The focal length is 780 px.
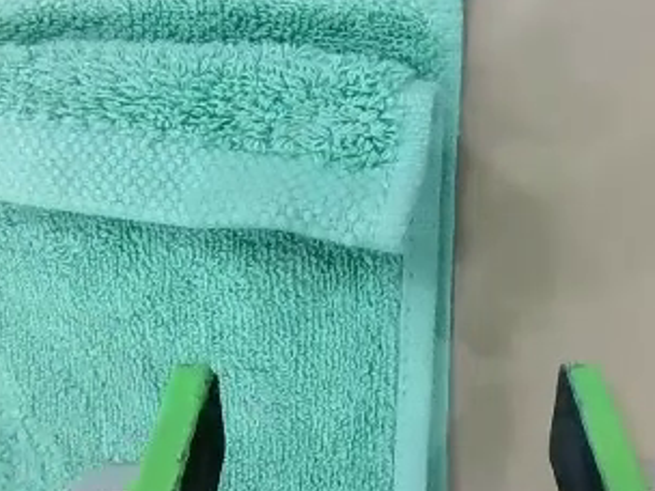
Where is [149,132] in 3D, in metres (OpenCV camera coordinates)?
(-0.037, -0.023, 0.160)

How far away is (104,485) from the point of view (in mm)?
110

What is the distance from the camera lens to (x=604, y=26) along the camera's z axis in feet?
0.479

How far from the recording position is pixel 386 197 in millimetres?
148

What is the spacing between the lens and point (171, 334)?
7.51 inches

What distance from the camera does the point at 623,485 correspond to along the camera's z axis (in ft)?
0.333

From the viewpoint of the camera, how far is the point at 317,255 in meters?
0.172

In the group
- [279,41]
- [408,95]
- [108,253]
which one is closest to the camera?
[408,95]

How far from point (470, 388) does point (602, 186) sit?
57 millimetres

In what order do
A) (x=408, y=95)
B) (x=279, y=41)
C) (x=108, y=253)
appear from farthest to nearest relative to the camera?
(x=108, y=253) > (x=279, y=41) > (x=408, y=95)

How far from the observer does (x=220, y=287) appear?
184mm

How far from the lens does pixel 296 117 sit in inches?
5.93

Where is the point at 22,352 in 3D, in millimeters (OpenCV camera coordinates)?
(-86, 31, 208)

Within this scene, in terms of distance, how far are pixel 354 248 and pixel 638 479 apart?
0.083m

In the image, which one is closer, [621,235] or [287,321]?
[621,235]

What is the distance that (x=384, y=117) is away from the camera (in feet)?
0.471

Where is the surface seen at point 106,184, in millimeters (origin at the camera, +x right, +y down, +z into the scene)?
(-48, -13, 166)

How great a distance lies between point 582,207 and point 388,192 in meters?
0.044

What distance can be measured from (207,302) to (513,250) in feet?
0.238

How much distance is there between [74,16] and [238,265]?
72 millimetres

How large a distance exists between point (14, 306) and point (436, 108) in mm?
128

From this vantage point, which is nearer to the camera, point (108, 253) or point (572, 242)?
point (572, 242)

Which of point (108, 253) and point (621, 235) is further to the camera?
point (108, 253)
